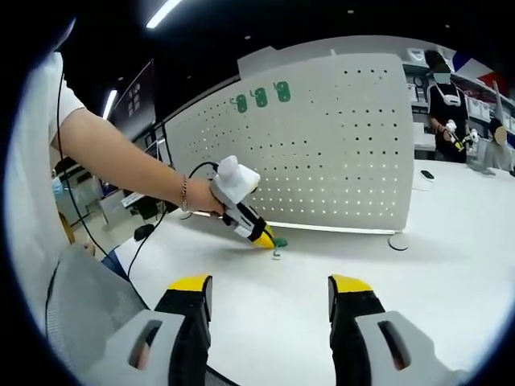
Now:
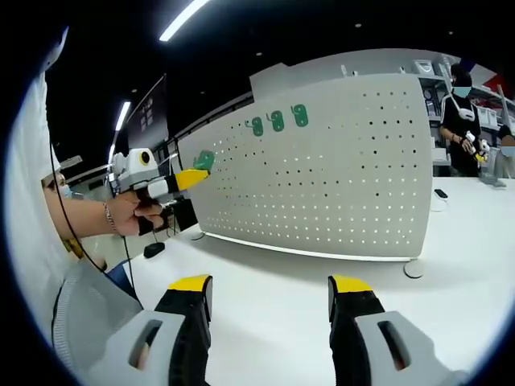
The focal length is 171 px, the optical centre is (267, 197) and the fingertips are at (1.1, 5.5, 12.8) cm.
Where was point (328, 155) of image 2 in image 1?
[311, 129]
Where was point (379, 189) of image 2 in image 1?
[361, 162]
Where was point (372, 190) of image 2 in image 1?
[355, 163]
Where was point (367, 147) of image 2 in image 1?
[348, 121]
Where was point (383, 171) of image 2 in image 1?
[364, 144]
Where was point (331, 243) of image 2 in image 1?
[315, 214]
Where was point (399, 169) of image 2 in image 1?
[380, 142]
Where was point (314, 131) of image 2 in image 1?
[296, 106]
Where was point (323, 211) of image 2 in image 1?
[306, 183]
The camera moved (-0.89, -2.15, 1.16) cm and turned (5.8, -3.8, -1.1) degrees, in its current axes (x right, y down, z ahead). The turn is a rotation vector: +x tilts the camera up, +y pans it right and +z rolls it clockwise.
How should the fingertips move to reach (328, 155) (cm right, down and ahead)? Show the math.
In image 1: (311, 129)
Lens distortion: small
Without the rotation = (311, 129) rotated by (-5.8, 3.8, 1.1) degrees = (323, 148)
Shift in y = 148 - 155 = -7 px, too small to triangulate
Estimated depth: about 29.8 cm
Right of the camera: about 11.5 cm
Down from the camera: about -7.9 cm
Offset = (right, down, depth) - fingertips = (11.5, -7.9, 29.8) - (1.1, 5.5, 12.8) = (10.4, -13.4, 17.0) cm
If I closed now, would that point be between the fingertips? no
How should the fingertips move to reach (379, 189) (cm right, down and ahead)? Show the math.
In image 1: (361, 162)
Lens distortion: too large to triangulate
Estimated depth: about 26.3 cm
Right of the camera: about 20.5 cm
Down from the camera: about -1.5 cm
Offset = (right, down, depth) - fingertips = (20.5, -1.5, 26.3) - (1.1, 5.5, 12.8) = (19.4, -7.0, 13.5) cm
If I closed now, would that point be between the fingertips? no
